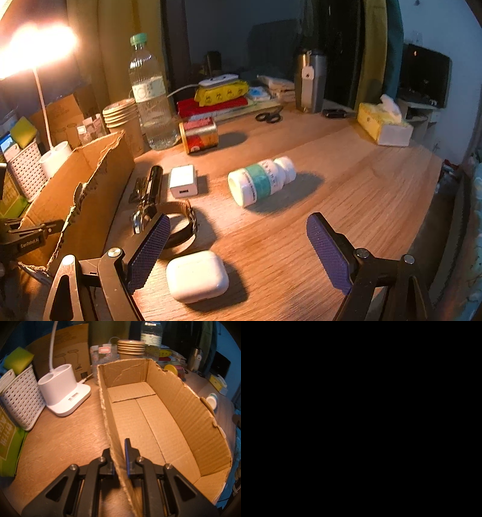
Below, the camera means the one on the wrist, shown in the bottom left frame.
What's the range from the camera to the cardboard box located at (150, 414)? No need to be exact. Roughly 16 centimetres from the viewpoint.
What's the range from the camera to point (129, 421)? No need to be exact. Roughly 16 centimetres from the viewpoint.
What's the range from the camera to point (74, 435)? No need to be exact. Roughly 14 centimetres from the viewpoint.
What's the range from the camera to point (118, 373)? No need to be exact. Roughly 19 centimetres from the viewpoint.
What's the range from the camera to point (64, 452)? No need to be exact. Roughly 12 centimetres from the viewpoint.
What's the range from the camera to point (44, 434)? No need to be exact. Roughly 14 centimetres from the viewpoint.
